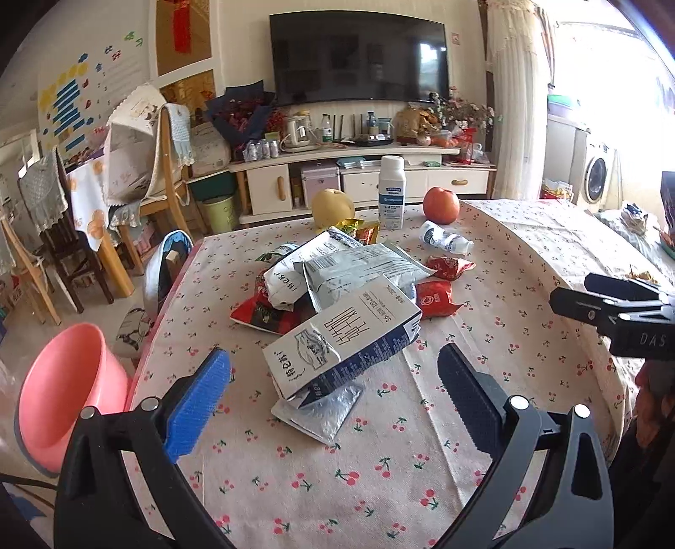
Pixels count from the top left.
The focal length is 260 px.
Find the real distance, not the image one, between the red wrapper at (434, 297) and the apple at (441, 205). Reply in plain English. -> Around 0.263 m, point to point.
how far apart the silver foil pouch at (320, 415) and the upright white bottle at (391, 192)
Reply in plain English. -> That's roughly 0.374 m.
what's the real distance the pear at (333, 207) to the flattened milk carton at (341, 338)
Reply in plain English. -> Estimated: 0.295 m.
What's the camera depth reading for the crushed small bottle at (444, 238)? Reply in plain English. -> The camera is 0.400 m from the crushed small bottle at (444, 238).
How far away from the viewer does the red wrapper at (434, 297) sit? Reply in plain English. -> Its depth is about 0.276 m.
